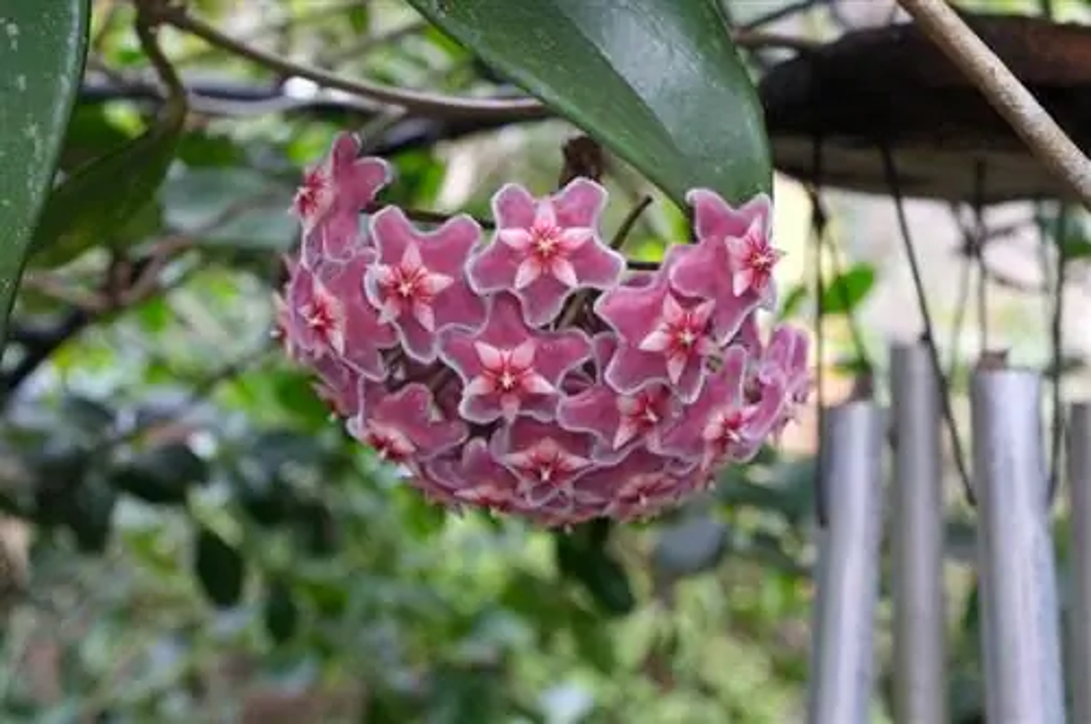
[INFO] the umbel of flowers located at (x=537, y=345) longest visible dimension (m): 0.069
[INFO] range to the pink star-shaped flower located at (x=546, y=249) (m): 0.308
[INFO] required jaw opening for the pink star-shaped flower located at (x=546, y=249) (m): 0.020
